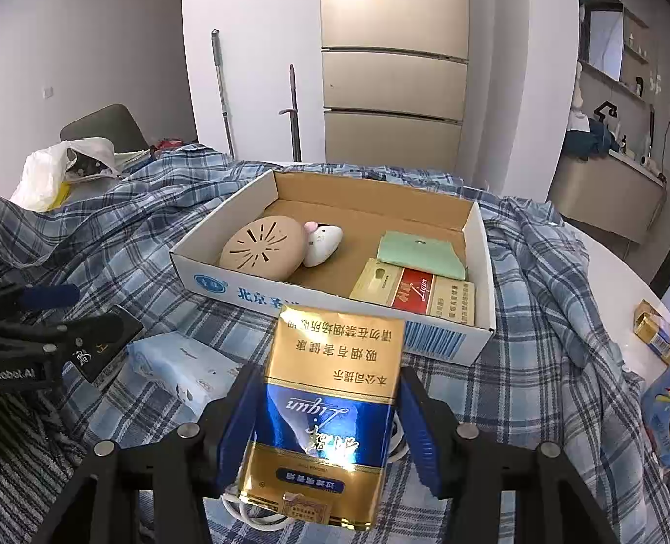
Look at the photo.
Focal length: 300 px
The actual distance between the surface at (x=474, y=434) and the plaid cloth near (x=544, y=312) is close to 20 centimeters.
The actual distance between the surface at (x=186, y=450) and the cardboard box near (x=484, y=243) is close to 25 centimeters.
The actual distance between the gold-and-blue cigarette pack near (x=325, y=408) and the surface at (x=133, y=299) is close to 23 centimeters.
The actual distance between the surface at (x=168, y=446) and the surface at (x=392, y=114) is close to 116 centimeters.
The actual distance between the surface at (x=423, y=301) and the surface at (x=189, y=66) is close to 195 centimeters.
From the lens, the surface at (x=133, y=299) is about 23 centimeters away.
